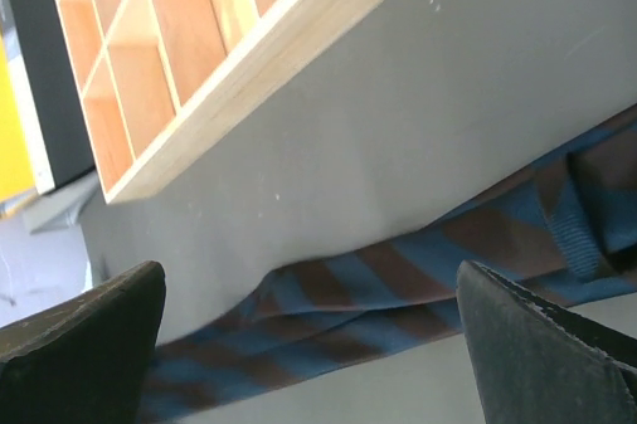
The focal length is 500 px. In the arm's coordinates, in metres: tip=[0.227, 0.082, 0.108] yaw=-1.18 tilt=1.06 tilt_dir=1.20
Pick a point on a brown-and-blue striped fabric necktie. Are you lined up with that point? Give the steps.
Brown-and-blue striped fabric necktie: pixel (617, 214)
Where the gripper would land if lowered straight down: (481, 223)
Gap right in the picture ≈ 0.053 m
Gap up in the picture ≈ 0.015 m
Picture right, in the arm's axes = (cos(yaw), sin(yaw)) = (cos(-1.18), sin(-1.18)) = (0.381, -0.925)
Picture up, in the arm's axes = (-sin(yaw), cos(yaw)) = (0.925, 0.381)
Move = gap right · picture right + gap up · picture up = 0.053 · (0.381, -0.925) + 0.015 · (0.925, 0.381) = (0.034, -0.043) m
Target = tip + move = (0.227, 0.082) + (0.034, -0.043) = (0.261, 0.039) m
Length of the move = √(0.034² + (-0.043)²) = 0.055 m
Lined up (within 0.02 m)? 0.055 ≥ 0.02, so no
